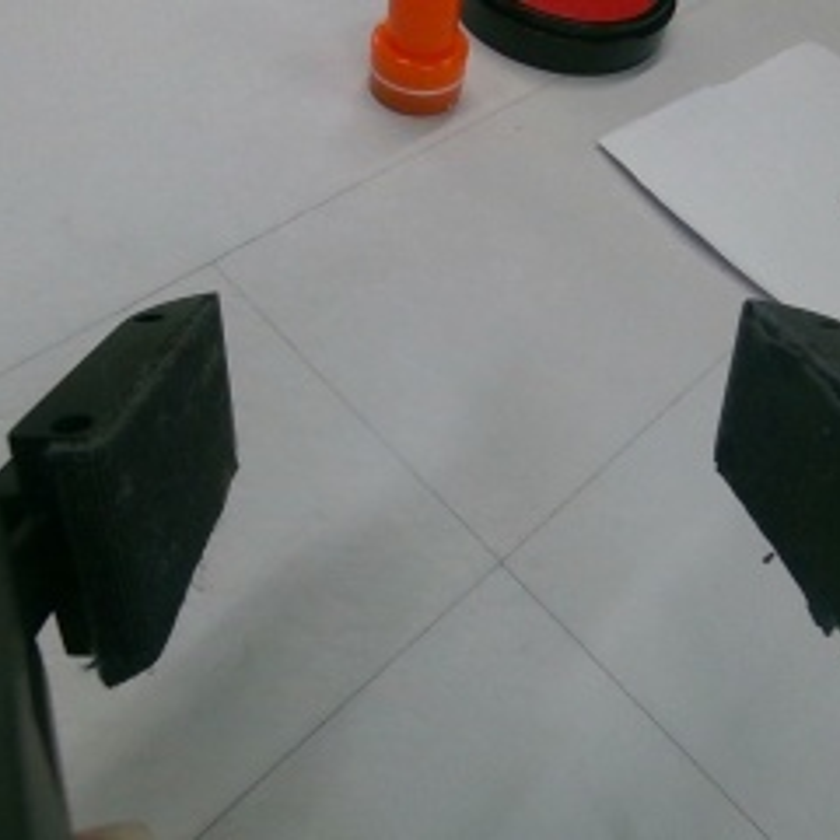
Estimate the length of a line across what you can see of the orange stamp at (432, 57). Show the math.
Physical span: about 2.5 cm
Edge pixels: (372, 57), (467, 57)
Span in the image = 467 - 372 = 95 px
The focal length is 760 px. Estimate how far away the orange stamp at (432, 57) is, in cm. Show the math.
Distance = focal length * physical span / span in the image = 760 * 2.5 / 95 = 20.0 cm
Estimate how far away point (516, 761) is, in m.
0.123
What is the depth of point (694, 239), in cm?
19.3
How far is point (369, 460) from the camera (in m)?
0.148
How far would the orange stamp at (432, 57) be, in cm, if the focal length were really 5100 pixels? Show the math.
Distance = focal length * physical span / span in the image = 5100 * 2.5 / 95 = 134.2 cm
